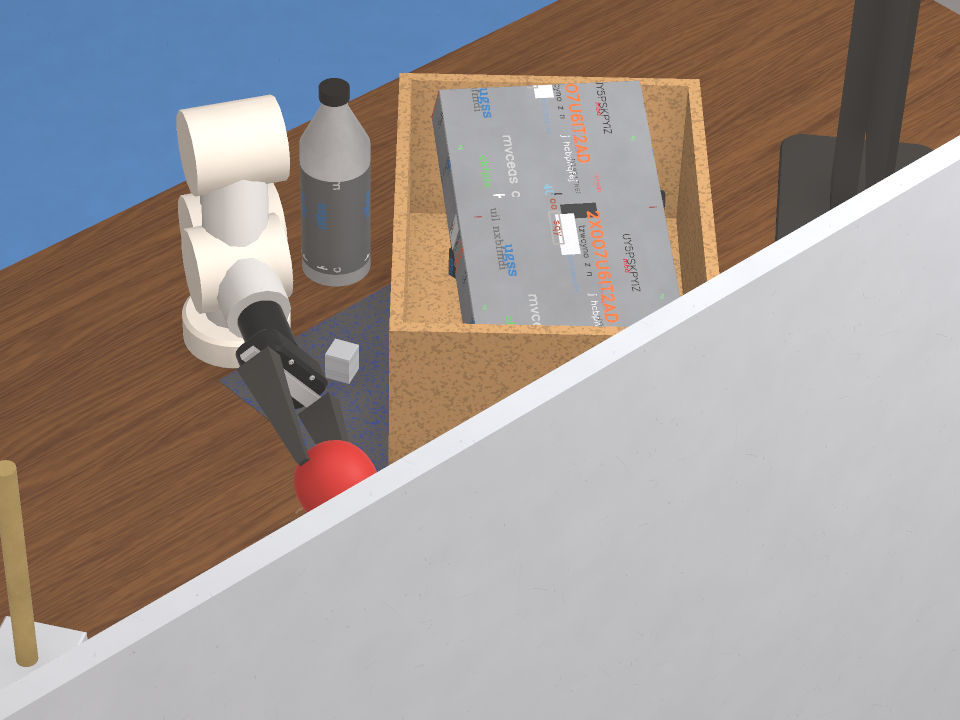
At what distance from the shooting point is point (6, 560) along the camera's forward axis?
2267 mm

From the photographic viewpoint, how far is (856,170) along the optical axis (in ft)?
9.27

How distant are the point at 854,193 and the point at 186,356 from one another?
2.333 feet

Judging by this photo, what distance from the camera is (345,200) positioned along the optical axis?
8.861ft

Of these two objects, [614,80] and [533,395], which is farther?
[614,80]

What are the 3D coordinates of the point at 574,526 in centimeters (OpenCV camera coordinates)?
(6.6, 11.7, 193.8)

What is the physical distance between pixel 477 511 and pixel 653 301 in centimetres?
77.6

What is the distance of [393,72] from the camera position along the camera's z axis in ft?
14.59

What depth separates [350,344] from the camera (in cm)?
265.3

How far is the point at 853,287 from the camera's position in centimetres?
203.7

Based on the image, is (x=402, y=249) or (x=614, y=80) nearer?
(x=402, y=249)

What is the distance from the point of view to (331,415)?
2.49 metres

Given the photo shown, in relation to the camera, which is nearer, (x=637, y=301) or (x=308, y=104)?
(x=637, y=301)

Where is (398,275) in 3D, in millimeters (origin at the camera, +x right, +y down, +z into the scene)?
(-74, -77, 2514)

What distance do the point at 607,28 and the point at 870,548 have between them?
3.340ft

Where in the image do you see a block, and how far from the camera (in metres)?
(342, 361), 2.640 metres

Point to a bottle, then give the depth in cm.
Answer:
(335,191), 269.1 cm

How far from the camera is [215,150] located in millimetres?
2493

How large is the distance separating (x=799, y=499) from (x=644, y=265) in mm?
500
